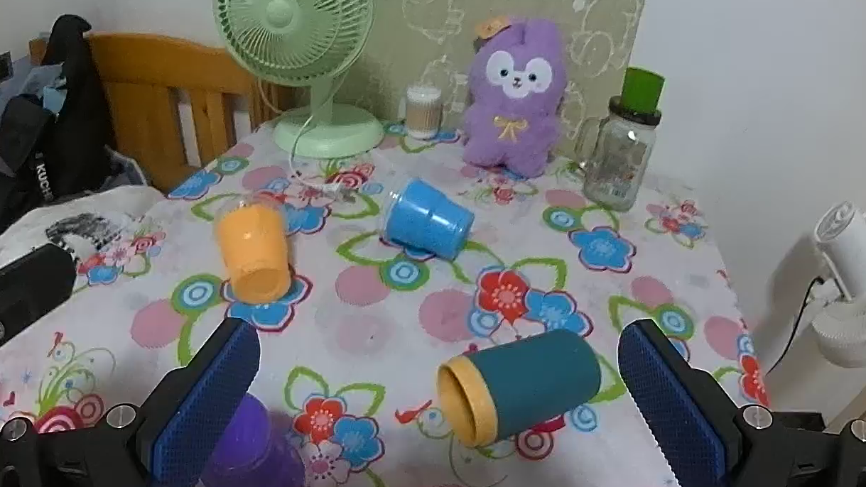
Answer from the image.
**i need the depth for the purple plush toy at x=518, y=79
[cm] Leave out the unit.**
57.2

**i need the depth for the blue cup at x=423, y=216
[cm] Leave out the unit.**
42.1

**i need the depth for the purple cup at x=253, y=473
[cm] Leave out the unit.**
18.0

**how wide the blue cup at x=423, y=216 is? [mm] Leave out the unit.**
79

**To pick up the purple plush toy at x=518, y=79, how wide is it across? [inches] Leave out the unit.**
5.0

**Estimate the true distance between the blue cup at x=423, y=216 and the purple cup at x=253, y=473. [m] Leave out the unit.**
0.284

